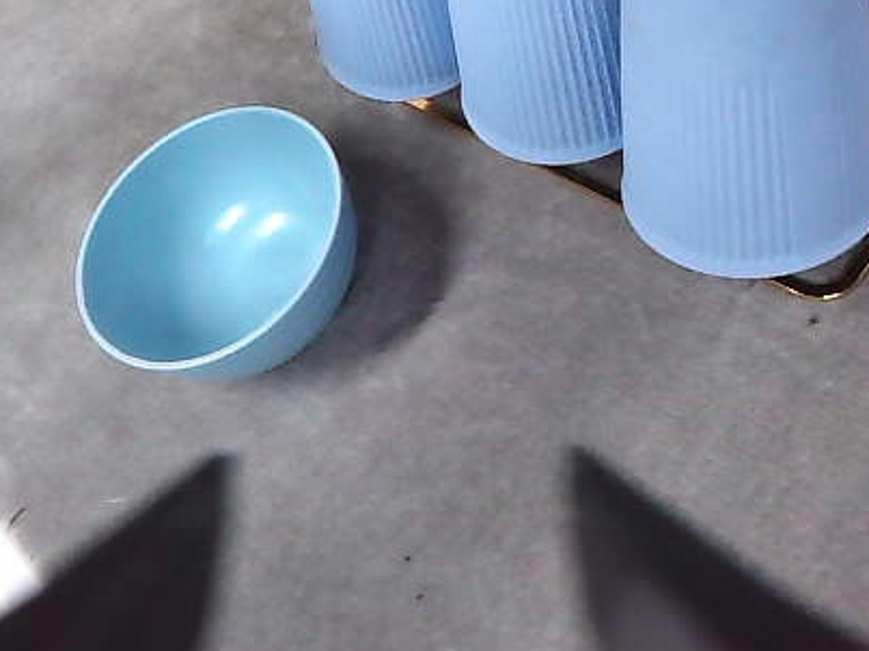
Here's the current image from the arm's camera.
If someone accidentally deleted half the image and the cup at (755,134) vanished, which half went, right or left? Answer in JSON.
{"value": "right"}
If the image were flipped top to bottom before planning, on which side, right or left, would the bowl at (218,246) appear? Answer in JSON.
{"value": "left"}
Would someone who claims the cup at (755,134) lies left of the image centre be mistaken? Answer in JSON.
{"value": "yes"}
